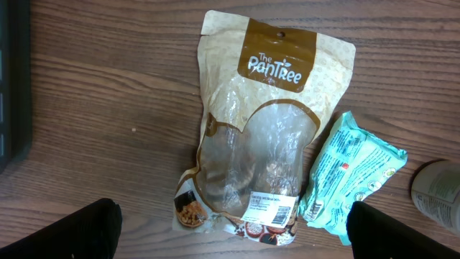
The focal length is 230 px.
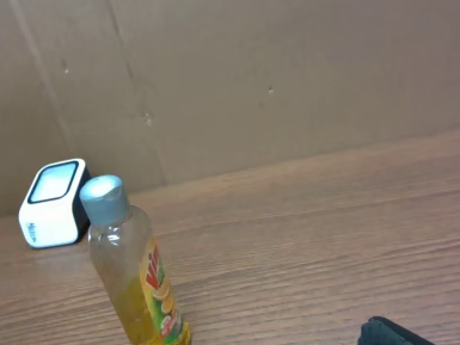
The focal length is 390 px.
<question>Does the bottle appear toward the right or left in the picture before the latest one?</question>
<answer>Right.</answer>
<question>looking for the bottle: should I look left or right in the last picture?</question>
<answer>Left.</answer>
